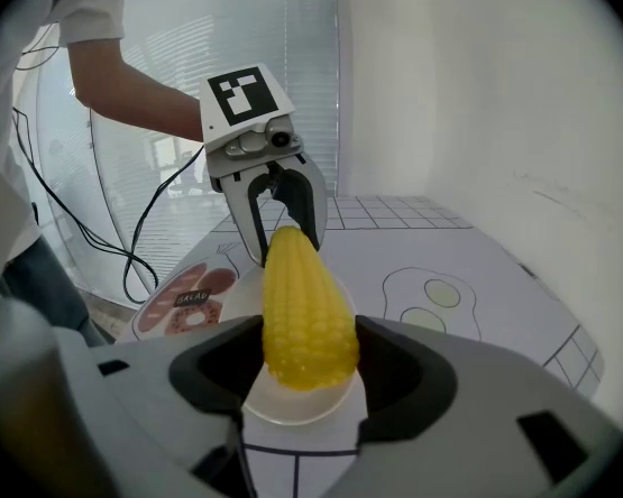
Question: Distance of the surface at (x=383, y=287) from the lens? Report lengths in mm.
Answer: 190mm

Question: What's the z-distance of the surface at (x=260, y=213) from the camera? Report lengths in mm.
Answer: 386mm

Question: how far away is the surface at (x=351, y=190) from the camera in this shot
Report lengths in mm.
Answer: 478mm

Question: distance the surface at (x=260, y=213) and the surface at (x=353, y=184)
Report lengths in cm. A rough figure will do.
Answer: 28cm

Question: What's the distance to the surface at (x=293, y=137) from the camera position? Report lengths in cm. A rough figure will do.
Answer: 15cm

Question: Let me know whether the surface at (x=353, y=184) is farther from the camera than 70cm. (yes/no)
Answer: No

